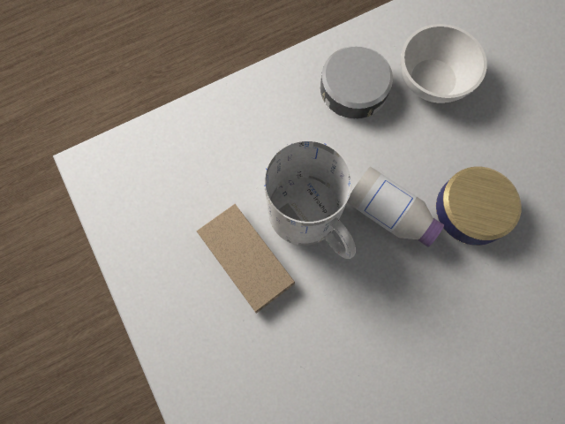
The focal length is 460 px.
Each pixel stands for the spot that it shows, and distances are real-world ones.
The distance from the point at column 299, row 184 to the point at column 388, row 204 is 0.108 meters.
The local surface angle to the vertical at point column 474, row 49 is 13 deg.
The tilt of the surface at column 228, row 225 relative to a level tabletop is 0 deg.
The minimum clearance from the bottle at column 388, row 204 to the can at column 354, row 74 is 0.073 meters.
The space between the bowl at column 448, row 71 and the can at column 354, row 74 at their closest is 0.011 meters.
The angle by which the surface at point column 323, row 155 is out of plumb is 0 deg.
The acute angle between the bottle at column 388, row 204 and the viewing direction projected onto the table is 54 deg.
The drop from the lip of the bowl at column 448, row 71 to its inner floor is 0.039 meters.
